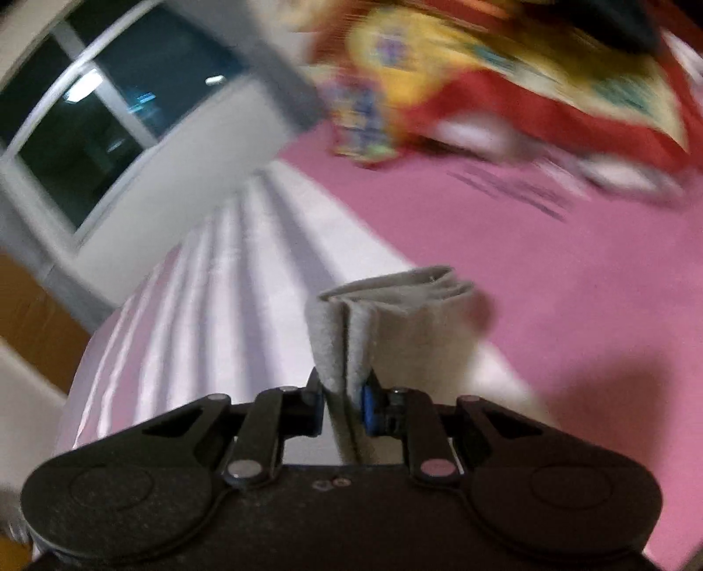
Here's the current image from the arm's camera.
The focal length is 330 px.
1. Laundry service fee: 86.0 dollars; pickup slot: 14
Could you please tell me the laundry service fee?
The laundry service fee is 86.0 dollars.
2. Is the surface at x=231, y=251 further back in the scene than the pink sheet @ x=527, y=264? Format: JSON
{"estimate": true}
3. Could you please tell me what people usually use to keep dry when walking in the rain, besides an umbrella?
A raincoat.
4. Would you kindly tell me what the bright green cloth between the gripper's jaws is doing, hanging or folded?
It's folded, but greyish-beige, not green.
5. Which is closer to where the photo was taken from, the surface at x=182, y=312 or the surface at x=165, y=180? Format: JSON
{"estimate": "surface at x=182, y=312"}
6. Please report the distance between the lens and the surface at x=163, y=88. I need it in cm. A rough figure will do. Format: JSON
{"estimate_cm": 144}
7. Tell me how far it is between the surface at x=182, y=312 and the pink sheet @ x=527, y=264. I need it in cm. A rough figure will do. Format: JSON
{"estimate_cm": 62}
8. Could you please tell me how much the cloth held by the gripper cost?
Can't tell from the photo.
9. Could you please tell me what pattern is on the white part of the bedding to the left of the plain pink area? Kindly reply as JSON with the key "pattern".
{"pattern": "stripes"}
